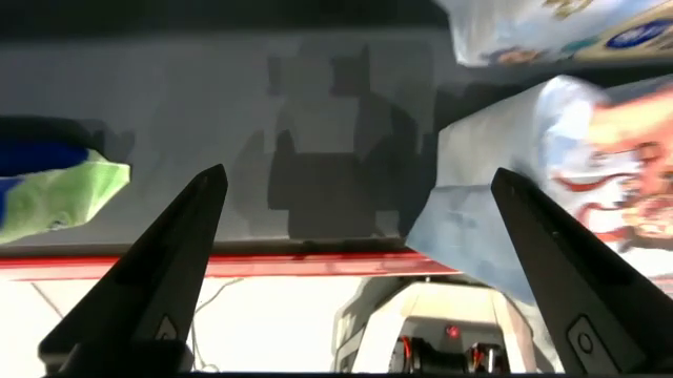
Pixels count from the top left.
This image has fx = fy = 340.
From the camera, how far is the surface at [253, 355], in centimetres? approximately 114.9 cm
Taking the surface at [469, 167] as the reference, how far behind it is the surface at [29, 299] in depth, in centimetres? approximately 97.9 cm
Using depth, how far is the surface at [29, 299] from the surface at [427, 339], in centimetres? approximately 127.3 cm
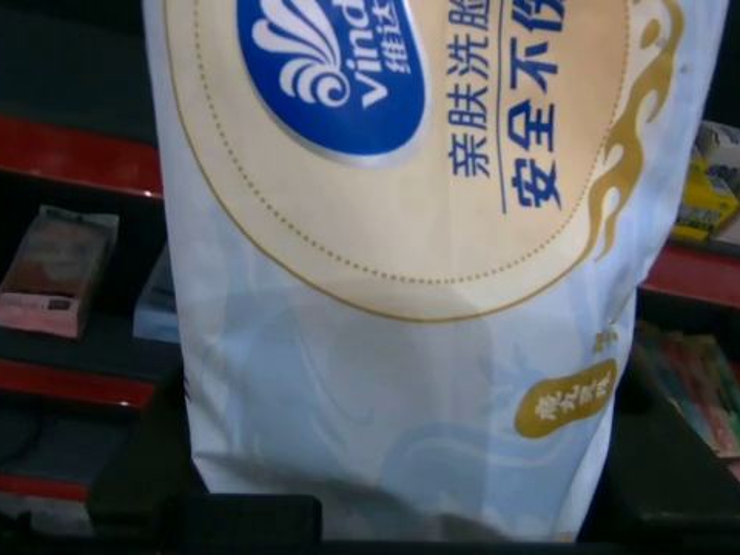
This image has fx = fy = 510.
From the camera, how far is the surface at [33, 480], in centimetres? approximately 93.4 cm
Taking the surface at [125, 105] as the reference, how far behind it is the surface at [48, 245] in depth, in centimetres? approximately 33.9 cm
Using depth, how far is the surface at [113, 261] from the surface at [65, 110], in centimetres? approximately 46.5 cm
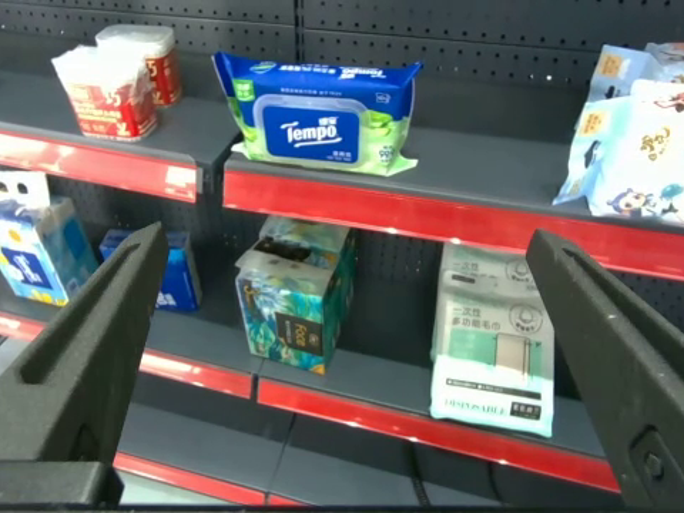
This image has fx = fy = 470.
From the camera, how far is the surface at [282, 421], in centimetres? approximately 103.8 cm
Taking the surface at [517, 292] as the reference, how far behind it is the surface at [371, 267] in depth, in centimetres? approximately 14.8 cm
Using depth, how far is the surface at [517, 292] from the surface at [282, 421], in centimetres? approximately 57.8 cm
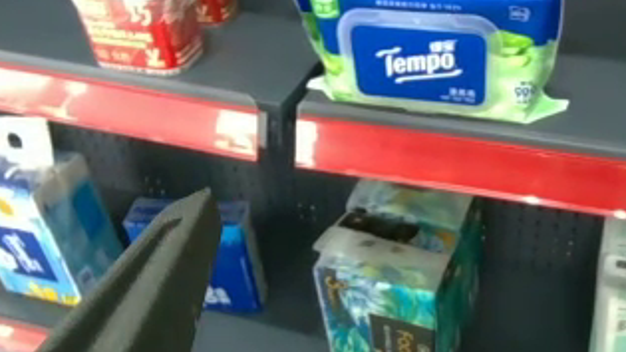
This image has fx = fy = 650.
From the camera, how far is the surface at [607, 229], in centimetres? approximately 74.7 cm
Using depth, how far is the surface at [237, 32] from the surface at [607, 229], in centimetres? approximately 47.6 cm
